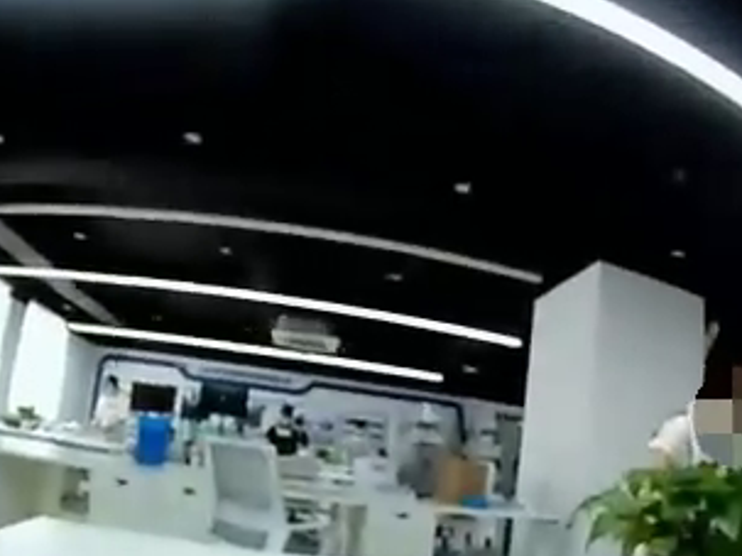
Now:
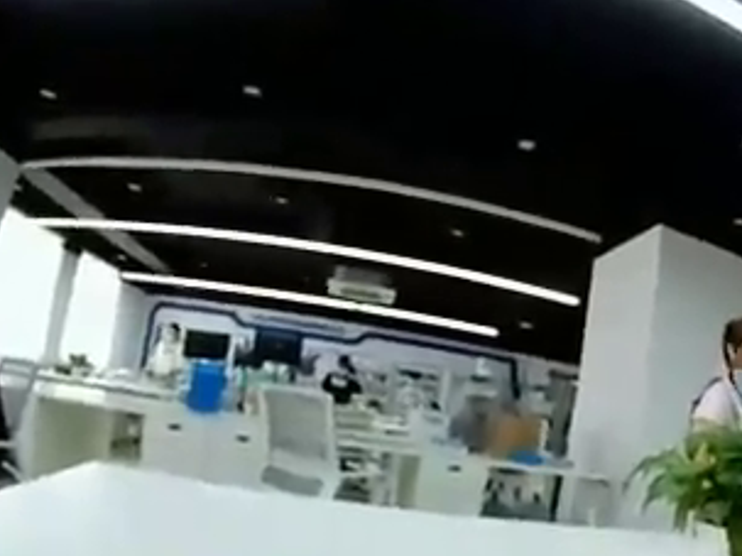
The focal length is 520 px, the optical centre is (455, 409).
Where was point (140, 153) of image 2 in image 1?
[86, 200]
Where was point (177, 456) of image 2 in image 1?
[125, 511]
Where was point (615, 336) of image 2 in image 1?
[559, 375]
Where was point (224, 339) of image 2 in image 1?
[170, 391]
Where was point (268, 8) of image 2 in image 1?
[211, 54]
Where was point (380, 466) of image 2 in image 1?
[329, 517]
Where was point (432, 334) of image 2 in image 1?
[376, 381]
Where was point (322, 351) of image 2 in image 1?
[267, 402]
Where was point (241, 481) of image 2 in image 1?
[188, 535]
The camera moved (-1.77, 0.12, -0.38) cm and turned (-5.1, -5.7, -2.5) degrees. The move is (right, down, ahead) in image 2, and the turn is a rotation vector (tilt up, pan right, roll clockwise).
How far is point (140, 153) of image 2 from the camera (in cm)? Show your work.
Match in image 1: (86, 200)
Lens distortion: too large to triangulate
Depth ≈ 291.0 cm
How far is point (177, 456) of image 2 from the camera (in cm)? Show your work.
Match in image 1: (125, 511)
Lens distortion: too large to triangulate
Depth ≈ 247.9 cm
